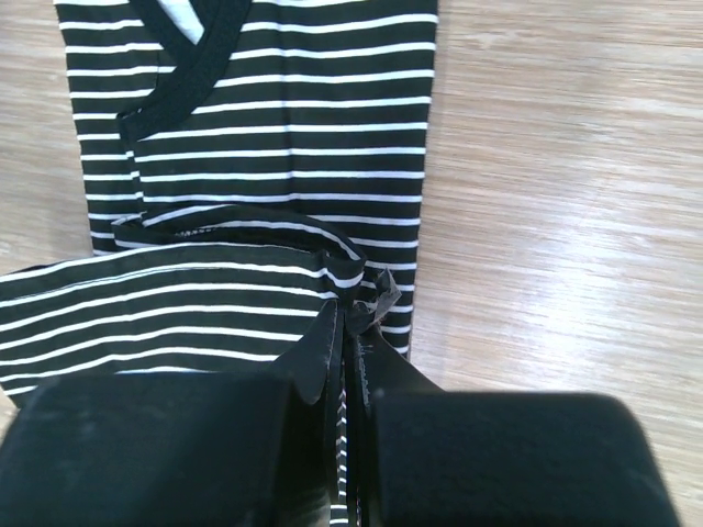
Tell me the distance from the viewpoint to point (x=500, y=275). Round it. Write numbers in words. -> seven inches
What is the depth value of point (x=522, y=253)? Round it. Write numbers in words. -> seven inches
If you measured straight from point (x=40, y=323) to point (x=155, y=202) with a ruler, what would you get? Round it. Write numbers in words. -> three inches
please estimate depth for point (x=391, y=92)
Round it. Write numbers in words. -> seven inches
Answer this for the image: point (x=590, y=101) closer to the camera than point (x=470, y=301)? Yes or no? -> yes
Estimate how far from the lens point (x=155, y=202) is. Round it. Write numbers in words. -> eight inches
